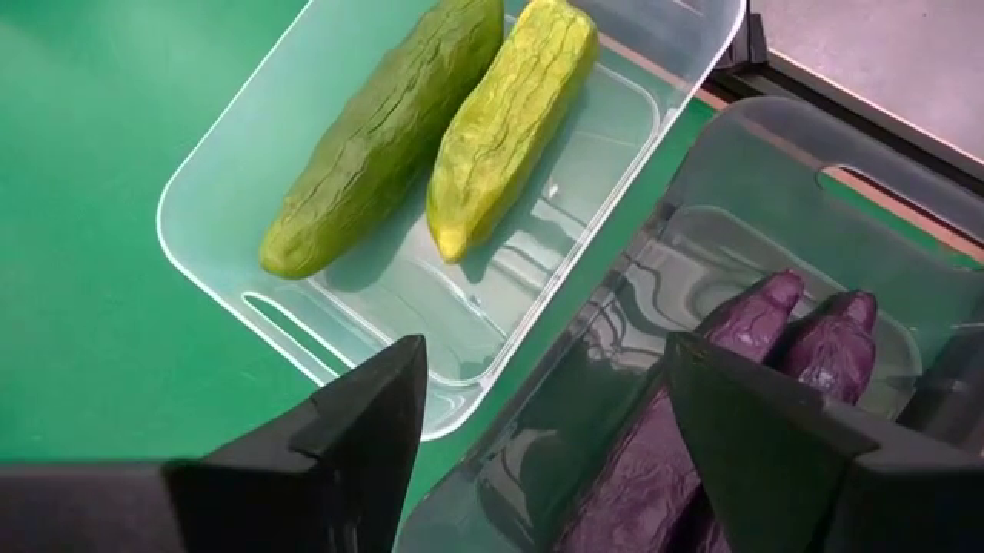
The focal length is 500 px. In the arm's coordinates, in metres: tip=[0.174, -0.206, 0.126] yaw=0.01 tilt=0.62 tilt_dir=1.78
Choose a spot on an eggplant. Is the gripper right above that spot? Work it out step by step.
Eggplant: pixel (640, 496)
Spot straight below the gripper: (551, 379)
Gap right in the image ≈ 0.032 m
Gap up in the image ≈ -0.042 m
Image right, in the arm's axes = (cos(yaw), sin(yaw)) = (cos(0.01), sin(0.01)) = (1.000, 0.010)
Image up, in the arm's axes = (-sin(yaw), cos(yaw)) = (-0.010, 1.000)
Move = gap right × image right + gap up × image up = 0.032 × (1.000, 0.010) + (-0.042) × (-0.010, 1.000) = (0.032, -0.042) m
Target = tip + move = (0.174, -0.206) + (0.032, -0.042) = (0.206, -0.248) m
Distance to move = √(0.032² + (-0.042)²) = 0.053 m
Lined up (within 0.02 m)? 0.053 ≥ 0.02, so no
